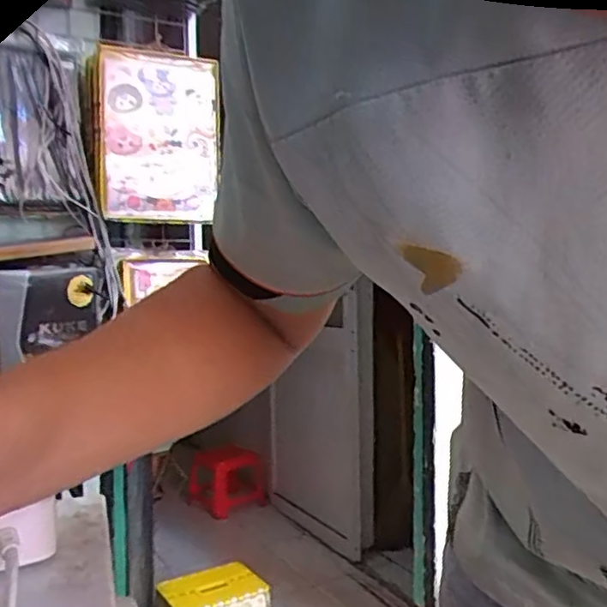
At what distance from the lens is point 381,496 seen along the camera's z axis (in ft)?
7.67

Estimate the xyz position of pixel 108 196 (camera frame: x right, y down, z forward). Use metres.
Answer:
(-0.301, -0.165, 0.959)

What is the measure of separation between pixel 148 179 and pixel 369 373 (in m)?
1.50

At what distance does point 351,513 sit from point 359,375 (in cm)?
51.0

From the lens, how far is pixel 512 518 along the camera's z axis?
0.38 meters

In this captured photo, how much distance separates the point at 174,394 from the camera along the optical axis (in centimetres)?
34.3

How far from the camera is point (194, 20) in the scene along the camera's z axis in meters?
1.11

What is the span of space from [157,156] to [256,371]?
66.4 cm

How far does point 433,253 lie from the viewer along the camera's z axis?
9.42 inches

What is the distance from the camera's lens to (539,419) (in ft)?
0.83

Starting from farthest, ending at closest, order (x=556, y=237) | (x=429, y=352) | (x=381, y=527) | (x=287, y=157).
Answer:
(x=381, y=527) → (x=429, y=352) → (x=287, y=157) → (x=556, y=237)

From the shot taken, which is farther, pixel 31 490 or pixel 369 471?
pixel 369 471

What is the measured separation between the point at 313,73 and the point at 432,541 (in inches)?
57.09

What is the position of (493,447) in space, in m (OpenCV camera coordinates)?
(0.125, 0.095, 0.408)

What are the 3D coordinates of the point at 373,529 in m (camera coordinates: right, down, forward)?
(0.258, 0.834, 2.294)

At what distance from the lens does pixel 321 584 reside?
214.0 centimetres

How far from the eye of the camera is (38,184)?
95.8cm

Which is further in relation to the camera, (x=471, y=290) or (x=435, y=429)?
(x=435, y=429)

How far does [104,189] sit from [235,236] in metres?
0.68

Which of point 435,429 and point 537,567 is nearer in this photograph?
point 537,567

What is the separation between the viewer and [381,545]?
89.94 inches

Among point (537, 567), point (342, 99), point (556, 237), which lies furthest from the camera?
point (537, 567)

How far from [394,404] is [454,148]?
88.68 inches
